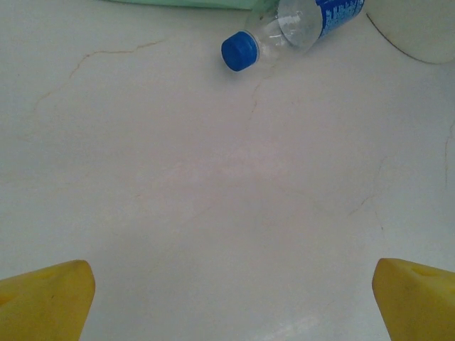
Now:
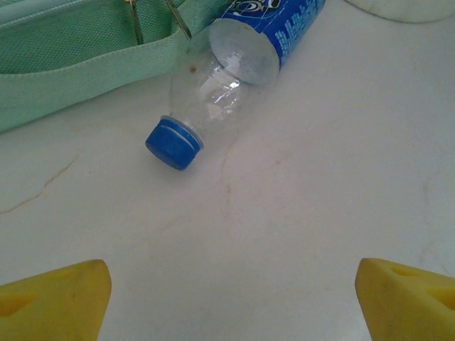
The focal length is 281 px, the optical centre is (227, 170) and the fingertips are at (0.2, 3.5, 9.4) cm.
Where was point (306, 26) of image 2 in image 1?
[344, 19]
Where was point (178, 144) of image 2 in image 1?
[246, 49]
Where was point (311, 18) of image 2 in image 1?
[349, 16]
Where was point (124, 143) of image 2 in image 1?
[199, 44]
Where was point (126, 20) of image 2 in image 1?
out of view
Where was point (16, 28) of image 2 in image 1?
out of view
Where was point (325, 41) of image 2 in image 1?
[351, 41]
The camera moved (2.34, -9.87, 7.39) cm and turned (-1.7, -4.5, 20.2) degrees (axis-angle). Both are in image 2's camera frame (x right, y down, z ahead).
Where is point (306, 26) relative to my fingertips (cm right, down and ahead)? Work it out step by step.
Match in image 1: (344, 19)
Lens distortion: small
With the camera's turn undone = (344, 19) rotated by (1.7, 4.5, -20.2) degrees = (308, -33)
Shift in y = -33 - 26 = -59 px
Pixels from centre = -33 - 170 = -203 px
Depth = (focal length · move down - pixels from centre · move ahead) / shift = (281 · (-9.87) - (-203) · 7.39) / (-59) = (-2773.47 - (-1500.17)) / (-59) = -1273.3 / (-59) = 21.6 cm
Right of the camera = (x - centre x) · depth / focal length = (306 - 227) · 21.6 / 281 = 6.1 cm
Down from the camera = (y - centre y) · depth / focal length = (26 - 170) · 21.6 / 281 = -11.1 cm
Offset = (right, down, depth) - fingertips = (6.1, -11.1, 21.6) - (0.2, 3.5, 9.4) = (5.9, -14.6, 12.2) cm
Between the fingers? no
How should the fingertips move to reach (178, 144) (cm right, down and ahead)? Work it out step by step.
Match in image 1: (246, 49)
Lens distortion: small
With the camera's turn undone = (246, 49) rotated by (1.7, 4.5, -20.2) degrees = (223, 36)
Shift in y = 36 - 144 = -108 px
Pixels from centre = 36 - 170 = -134 px
Depth = (focal length · move down - pixels from centre · move ahead) / shift = (281 · (-9.87) - (-134) · 7.39) / (-108) = (-2773.47 - (-990.26)) / (-108) = -1783.21 / (-108) = 16.5 cm
Right of the camera = (x - centre x) · depth / focal length = (178 - 227) · 16.5 / 281 = -2.9 cm
Down from the camera = (y - centre y) · depth / focal length = (144 - 170) · 16.5 / 281 = -1.5 cm
Offset = (right, down, depth) - fingertips = (-2.9, -1.5, 16.5) - (0.2, 3.5, 9.4) = (-3.1, -5.0, 7.1) cm
Between the fingers? no
